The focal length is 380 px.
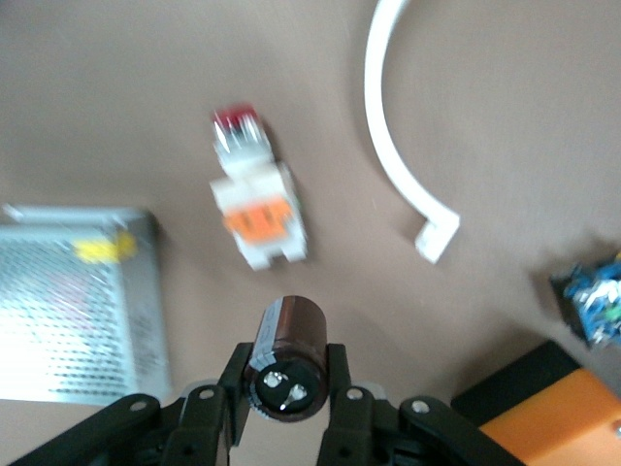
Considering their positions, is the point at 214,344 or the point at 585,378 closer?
the point at 585,378

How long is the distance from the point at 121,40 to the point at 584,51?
9.51 inches

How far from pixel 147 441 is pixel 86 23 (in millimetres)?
219

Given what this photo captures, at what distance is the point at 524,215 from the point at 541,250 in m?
0.023

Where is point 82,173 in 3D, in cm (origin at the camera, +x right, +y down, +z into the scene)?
(-14.1, -3.9, 22.8)

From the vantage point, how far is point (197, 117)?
212mm

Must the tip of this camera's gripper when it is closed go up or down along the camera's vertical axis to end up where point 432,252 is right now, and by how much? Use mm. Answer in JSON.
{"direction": "up", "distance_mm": 54}

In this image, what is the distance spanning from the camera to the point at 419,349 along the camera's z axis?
0.231 m

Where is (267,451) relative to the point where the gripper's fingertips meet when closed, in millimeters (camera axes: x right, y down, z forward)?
(-22, 88, 97)

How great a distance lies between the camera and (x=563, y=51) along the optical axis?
184mm

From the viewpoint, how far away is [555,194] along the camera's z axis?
201 mm

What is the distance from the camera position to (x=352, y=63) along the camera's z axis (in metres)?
0.196

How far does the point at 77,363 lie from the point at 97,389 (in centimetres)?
2.0

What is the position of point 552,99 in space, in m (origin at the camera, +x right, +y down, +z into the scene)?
(0.122, -0.070, 0.190)

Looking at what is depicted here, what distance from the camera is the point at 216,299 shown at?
0.778 feet

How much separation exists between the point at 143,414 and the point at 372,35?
0.173 m

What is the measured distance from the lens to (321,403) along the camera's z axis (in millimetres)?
135

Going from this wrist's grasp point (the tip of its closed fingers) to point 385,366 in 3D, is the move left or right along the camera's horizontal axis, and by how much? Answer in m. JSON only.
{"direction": "right", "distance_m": 0.056}

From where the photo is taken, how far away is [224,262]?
231mm

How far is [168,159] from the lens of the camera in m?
0.220

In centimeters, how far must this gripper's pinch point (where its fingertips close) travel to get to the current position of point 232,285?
8.6

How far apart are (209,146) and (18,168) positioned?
0.125m

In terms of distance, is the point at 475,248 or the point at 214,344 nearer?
the point at 475,248

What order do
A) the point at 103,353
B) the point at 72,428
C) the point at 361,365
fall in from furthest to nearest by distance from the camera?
the point at 361,365, the point at 103,353, the point at 72,428

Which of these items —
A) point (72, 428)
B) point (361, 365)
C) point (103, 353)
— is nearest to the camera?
point (72, 428)

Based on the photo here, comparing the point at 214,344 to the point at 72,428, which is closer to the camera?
the point at 72,428

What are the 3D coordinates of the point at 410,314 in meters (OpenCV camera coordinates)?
(0.059, 0.046, 0.226)
